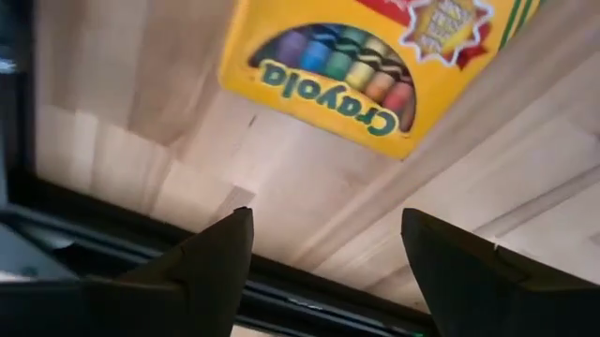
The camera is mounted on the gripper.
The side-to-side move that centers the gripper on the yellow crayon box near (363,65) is 8 mm right.
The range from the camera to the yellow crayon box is 92 mm.
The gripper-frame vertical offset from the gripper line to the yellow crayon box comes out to 54 mm up.
